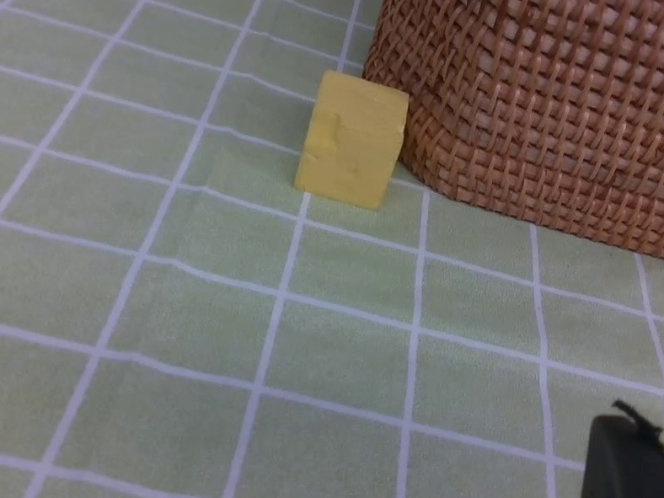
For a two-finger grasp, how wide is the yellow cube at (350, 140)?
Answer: Close to 3 centimeters.
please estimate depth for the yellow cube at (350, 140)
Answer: Around 27 centimeters.
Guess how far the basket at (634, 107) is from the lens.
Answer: Roughly 27 centimeters.
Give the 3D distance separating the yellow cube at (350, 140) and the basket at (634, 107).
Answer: They're about 10 centimeters apart.
